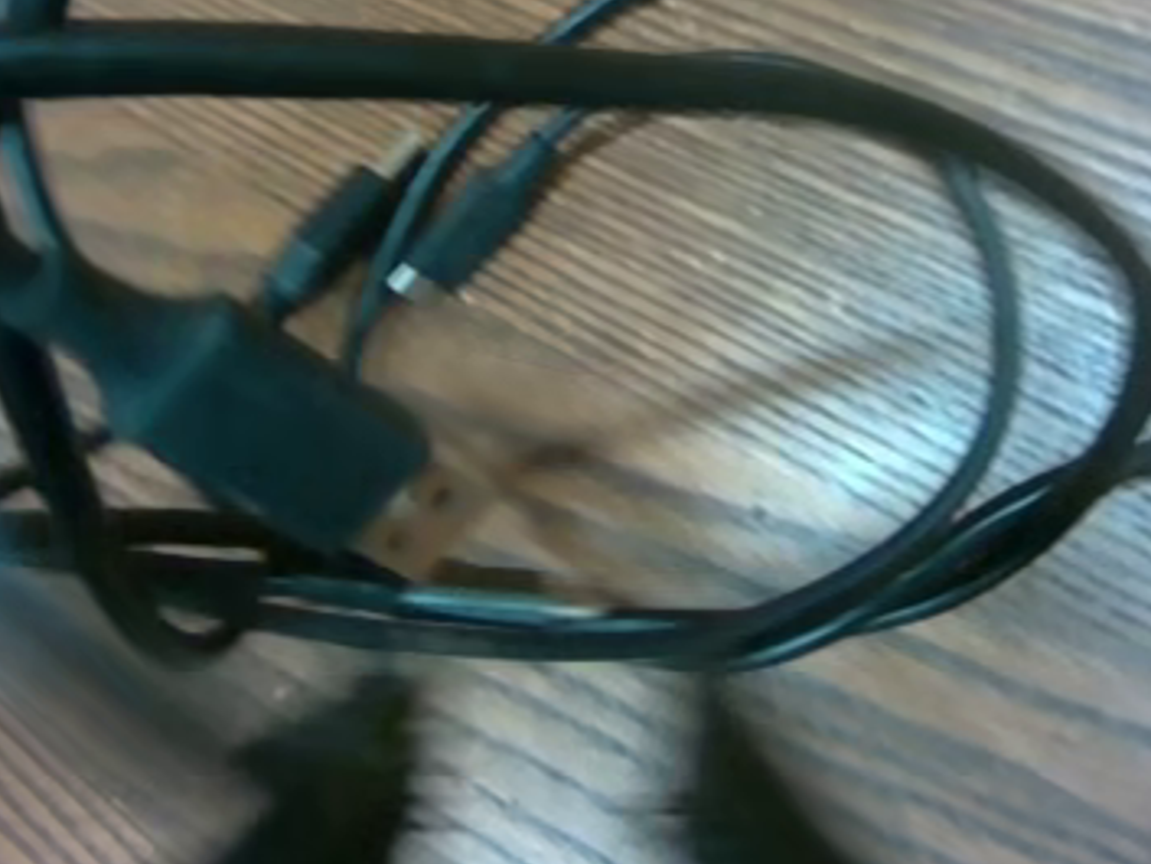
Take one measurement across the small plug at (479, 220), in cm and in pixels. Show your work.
Physical size ≈ 4.1 cm
Edges: (405, 295), (553, 147)
Apparent size = √((553 − 405)² + (295 − 147)²) = 209 px
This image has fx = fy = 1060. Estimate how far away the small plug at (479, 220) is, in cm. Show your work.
Distance = focal length × physical size ÷ apparent size = 1060 × 4.1 ÷ 209 = 20.8 cm
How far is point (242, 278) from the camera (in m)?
0.224
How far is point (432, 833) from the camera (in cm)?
18.5
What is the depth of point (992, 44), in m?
0.179
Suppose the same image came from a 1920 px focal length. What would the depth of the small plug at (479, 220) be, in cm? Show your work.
Distance = focal length × physical size ÷ apparent size = 1920 × 4.1 ÷ 209 = 37.7 cm
